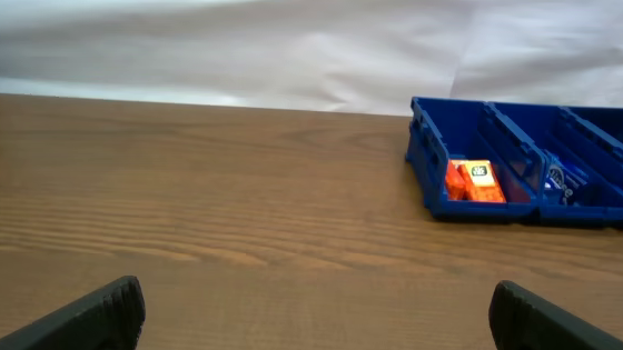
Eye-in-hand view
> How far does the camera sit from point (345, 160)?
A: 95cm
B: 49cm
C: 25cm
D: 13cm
B: 49cm
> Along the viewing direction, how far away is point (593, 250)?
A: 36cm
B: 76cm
A: 36cm
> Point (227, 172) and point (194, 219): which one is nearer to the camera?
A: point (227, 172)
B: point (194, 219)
B: point (194, 219)
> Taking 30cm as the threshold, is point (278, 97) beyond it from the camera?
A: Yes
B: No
A: Yes
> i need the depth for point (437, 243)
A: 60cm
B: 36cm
B: 36cm
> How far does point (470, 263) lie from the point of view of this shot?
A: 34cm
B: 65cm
A: 34cm
